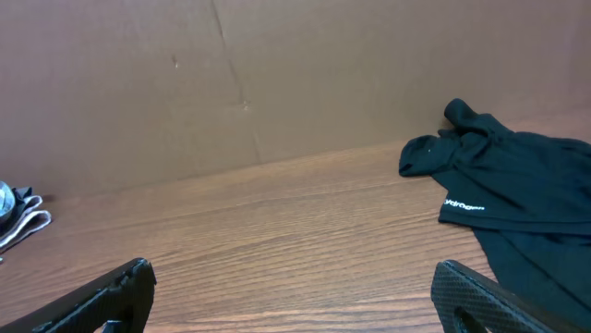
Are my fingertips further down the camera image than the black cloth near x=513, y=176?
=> yes
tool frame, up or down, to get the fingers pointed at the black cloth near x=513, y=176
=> down
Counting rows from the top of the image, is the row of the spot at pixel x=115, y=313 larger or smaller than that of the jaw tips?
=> larger
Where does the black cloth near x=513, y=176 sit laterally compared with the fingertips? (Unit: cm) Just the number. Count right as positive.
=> 28.0
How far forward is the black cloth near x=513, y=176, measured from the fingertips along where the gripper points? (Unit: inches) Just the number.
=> 10.6
